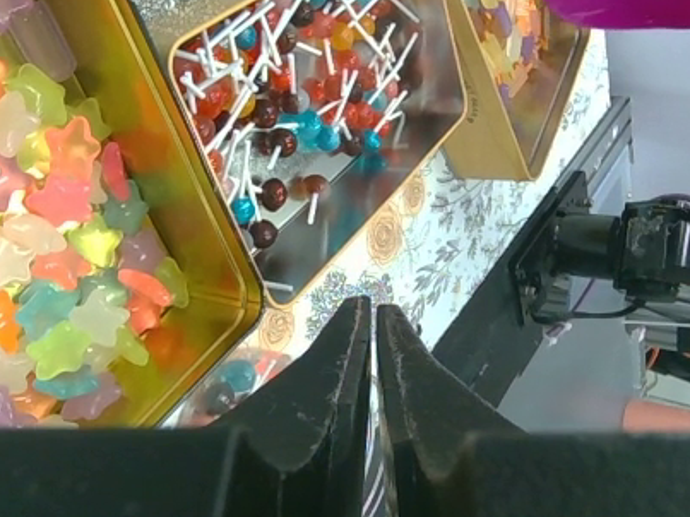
pixel x=47, y=127 z distance from camera	225 mm
pixel x=105, y=23 z distance from camera	214 mm
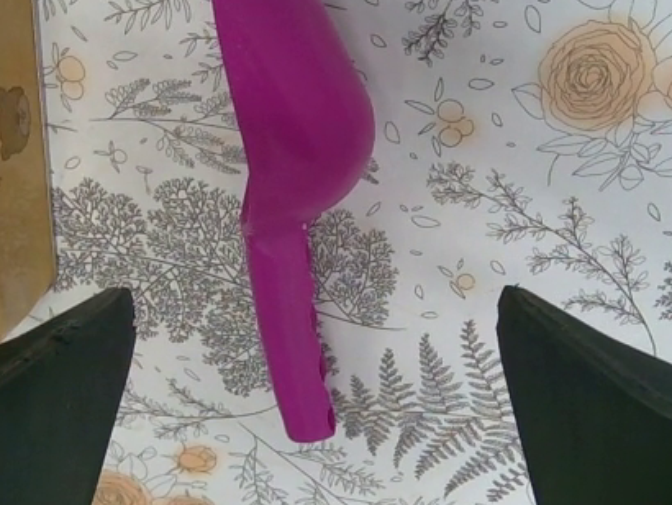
pixel x=613, y=469 z distance from camera	92 mm
pixel x=141, y=209 z distance from camera	260 mm
